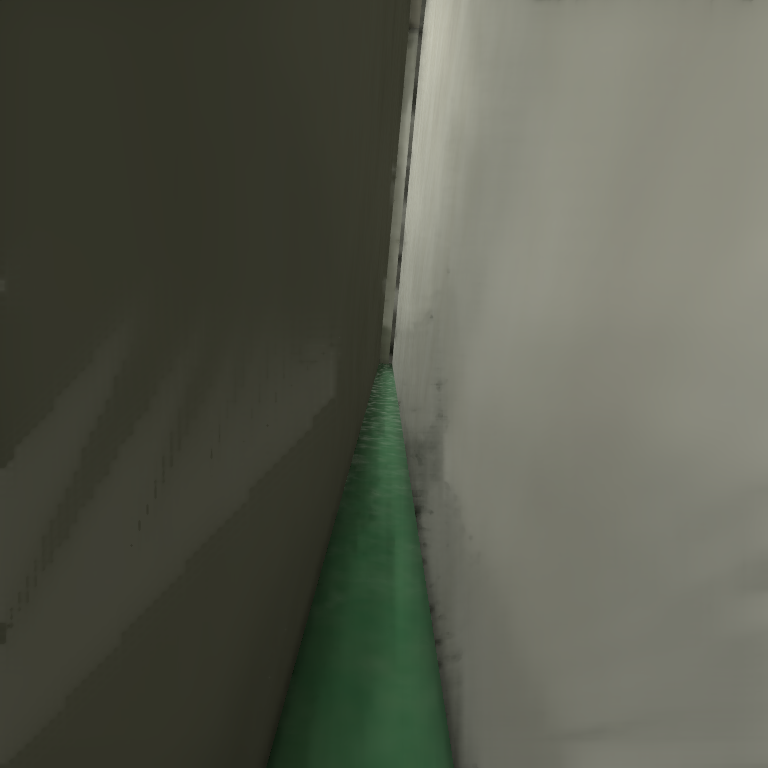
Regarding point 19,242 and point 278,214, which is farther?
point 278,214

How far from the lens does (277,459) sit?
283 millimetres

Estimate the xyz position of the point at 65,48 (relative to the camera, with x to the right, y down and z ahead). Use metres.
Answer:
(-0.055, -0.058, 0.080)

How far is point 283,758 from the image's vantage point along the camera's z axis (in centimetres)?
34.8

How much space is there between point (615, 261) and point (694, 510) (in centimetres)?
9.3

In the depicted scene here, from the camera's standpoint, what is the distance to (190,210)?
0.441 feet

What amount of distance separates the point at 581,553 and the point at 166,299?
0.166 meters

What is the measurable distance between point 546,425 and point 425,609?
0.416m

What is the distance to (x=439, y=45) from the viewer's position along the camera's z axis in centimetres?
143.0

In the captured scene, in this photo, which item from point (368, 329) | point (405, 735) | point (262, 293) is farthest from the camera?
point (368, 329)

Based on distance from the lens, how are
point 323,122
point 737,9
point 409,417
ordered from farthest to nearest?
point 409,417, point 323,122, point 737,9

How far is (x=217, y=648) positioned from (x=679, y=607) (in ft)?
0.574

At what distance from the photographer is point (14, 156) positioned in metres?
0.072

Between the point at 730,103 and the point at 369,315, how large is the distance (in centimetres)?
132.6

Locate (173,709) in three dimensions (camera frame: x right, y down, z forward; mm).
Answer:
(-70, 109, 155)

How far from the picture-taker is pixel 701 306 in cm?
12.0

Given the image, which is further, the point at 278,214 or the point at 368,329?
the point at 368,329

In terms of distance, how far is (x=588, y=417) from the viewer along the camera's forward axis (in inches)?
7.05

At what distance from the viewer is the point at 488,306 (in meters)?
0.379

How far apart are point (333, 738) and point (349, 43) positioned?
1.986 ft

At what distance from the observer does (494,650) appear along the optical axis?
276 millimetres

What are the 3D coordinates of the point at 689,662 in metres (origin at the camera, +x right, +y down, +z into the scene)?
(0.074, 0.068, 0.113)

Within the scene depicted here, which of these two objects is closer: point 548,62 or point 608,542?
point 608,542
